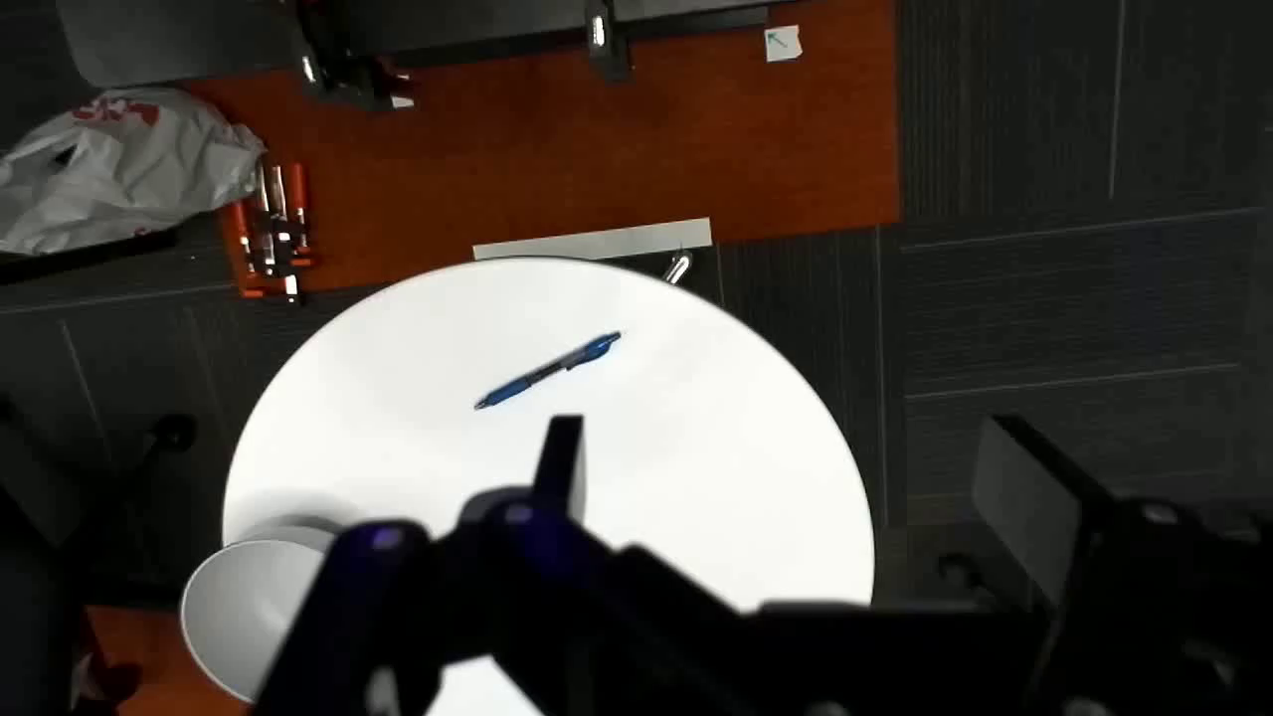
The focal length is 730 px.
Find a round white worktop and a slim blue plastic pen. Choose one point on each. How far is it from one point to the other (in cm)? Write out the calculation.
Round white worktop: at (348, 418), depth ≈ 63.7 cm
Slim blue plastic pen: at (549, 371), depth ≈ 62.6 cm
Offset across the image ≈ 18.1 cm
Depth offset = 63.7 − 62.6 = 1.1 cm
Distance = √(offset across the image² + depth offset²) = √(18.1² + 1.1²) = 18.1 cm
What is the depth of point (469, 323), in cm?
61.0
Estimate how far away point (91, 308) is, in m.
1.373
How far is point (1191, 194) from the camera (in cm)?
136.2
